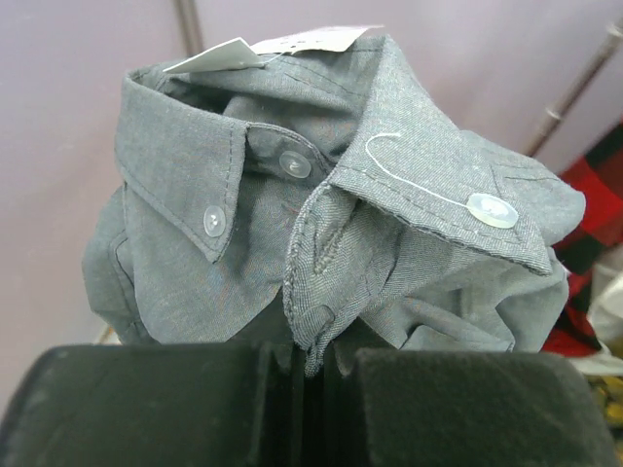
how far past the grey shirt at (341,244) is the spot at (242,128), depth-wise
0.030 m

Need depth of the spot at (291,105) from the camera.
0.146 m

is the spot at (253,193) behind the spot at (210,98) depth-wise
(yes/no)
no

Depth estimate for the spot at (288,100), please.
0.141 m

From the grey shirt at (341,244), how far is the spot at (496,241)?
0.036 m

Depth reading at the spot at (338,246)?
0.092 m

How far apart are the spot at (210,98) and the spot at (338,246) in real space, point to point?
0.108 m

